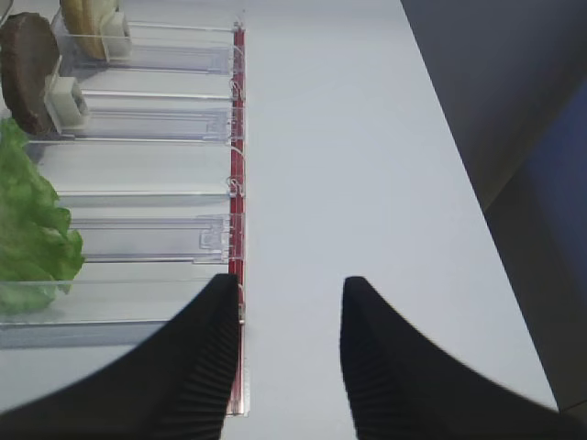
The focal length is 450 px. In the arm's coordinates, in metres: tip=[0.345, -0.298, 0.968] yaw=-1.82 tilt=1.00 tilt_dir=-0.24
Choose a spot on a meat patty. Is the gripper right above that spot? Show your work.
Meat patty: pixel (27, 68)
Where the gripper would land: (296, 422)
Offset right in the image ≈ -0.185 m
Offset up in the image ≈ 0.209 m
Image right, in the arm's axes = (cos(yaw), sin(yaw)) = (cos(-1.82), sin(-1.82)) = (-0.247, -0.969)
Image up, in the arm's axes = (-sin(yaw), cos(yaw)) = (0.969, -0.247)
Move = offset right * image right + offset up * image up = -0.185 * (-0.247, -0.969) + 0.209 * (0.969, -0.247) = (0.248, 0.128) m
New position = tip + move = (0.345, -0.298) + (0.248, 0.128) = (0.593, -0.170) m
Distance to move = sqrt(0.248^2 + 0.128^2) = 0.279 m
Lined up (within 0.02 m)? 0.279 >= 0.02, so no
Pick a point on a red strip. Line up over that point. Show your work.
Red strip: pixel (238, 184)
Where the gripper would land: (296, 422)
Offset right in the image ≈ -0.048 m
Offset up in the image ≈ 0.176 m
Image right, in the arm's axes = (cos(yaw), sin(yaw)) = (cos(-1.82), sin(-1.82)) = (-0.247, -0.969)
Image up, in the arm's axes = (-sin(yaw), cos(yaw)) = (0.969, -0.247)
Move = offset right * image right + offset up * image up = -0.048 * (-0.247, -0.969) + 0.176 * (0.969, -0.247) = (0.182, 0.003) m
New position = tip + move = (0.345, -0.298) + (0.182, 0.003) = (0.527, -0.295) m
Distance to move = sqrt(0.182^2 + 0.003^2) = 0.182 m
Lined up before the move (within 0.02 m)? 0.182 >= 0.02, so no
